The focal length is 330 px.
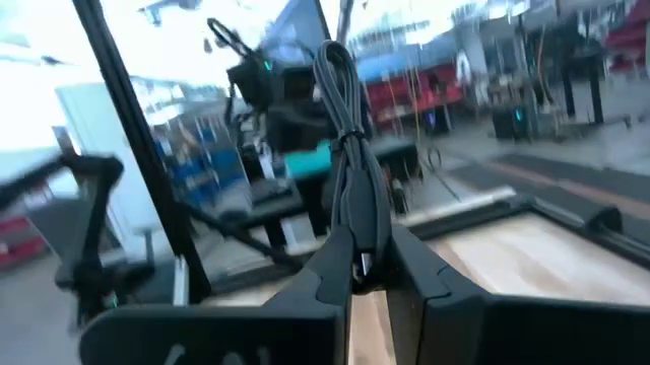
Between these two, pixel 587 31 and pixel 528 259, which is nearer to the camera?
pixel 528 259

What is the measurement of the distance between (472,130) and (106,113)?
4.852 m

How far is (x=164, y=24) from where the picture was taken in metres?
4.027

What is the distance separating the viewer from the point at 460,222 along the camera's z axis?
699mm

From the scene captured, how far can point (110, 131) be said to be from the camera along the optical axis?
3529 millimetres

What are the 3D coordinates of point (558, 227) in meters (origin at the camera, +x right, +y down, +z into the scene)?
(0.420, 0.080, 0.595)

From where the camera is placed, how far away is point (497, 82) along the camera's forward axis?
4.645 m

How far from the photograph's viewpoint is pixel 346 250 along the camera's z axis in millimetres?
84

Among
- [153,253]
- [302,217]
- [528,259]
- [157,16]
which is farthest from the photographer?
[157,16]

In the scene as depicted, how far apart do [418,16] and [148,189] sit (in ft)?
15.956

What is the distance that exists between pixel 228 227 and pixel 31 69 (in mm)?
3893

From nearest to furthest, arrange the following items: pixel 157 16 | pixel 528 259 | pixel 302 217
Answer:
pixel 528 259 → pixel 302 217 → pixel 157 16

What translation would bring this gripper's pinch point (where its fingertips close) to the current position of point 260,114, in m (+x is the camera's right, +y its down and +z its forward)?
(-0.093, -0.103, 0.290)

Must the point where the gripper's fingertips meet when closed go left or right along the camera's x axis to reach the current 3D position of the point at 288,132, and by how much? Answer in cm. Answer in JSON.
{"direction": "left", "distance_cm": 5.7}

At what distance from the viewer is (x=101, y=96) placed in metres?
3.483

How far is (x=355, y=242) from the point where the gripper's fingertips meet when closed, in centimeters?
1.2

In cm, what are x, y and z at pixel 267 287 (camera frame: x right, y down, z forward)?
(-12.9, 22.0, 69.5)

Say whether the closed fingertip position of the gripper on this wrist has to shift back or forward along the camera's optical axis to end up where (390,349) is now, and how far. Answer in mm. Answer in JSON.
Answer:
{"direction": "forward", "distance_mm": 318}

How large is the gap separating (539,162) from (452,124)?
1654 mm

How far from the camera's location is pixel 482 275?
0.524 m

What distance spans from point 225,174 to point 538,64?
14.917 feet

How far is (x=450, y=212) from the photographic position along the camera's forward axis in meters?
0.764

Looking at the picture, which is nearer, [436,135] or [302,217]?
[302,217]

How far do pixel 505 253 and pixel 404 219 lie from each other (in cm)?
26.8

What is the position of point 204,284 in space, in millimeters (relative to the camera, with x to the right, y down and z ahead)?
(-268, 219, 710)

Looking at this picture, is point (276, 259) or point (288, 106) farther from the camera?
point (276, 259)

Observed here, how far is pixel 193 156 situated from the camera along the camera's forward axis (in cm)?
461.6
